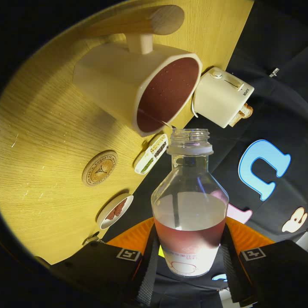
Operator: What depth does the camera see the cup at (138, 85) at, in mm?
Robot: 53 millimetres.
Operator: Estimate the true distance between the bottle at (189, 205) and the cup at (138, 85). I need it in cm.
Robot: 8.4 centimetres.
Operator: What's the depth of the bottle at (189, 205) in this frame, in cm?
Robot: 8.4 centimetres.
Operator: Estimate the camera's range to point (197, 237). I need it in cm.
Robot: 8.1 centimetres.
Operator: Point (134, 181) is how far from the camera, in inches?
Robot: 19.6 inches.
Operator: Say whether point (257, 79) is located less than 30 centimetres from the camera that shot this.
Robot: No.
